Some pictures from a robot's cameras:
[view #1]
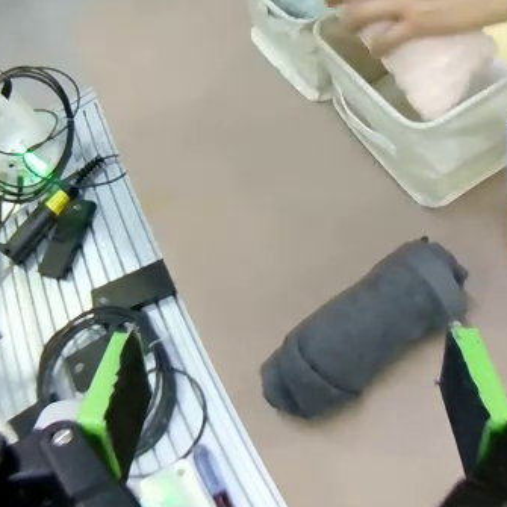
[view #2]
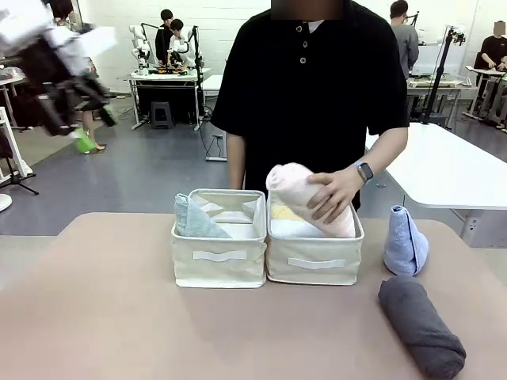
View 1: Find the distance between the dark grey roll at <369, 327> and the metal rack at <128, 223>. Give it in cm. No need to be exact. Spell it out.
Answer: fifty-five centimetres
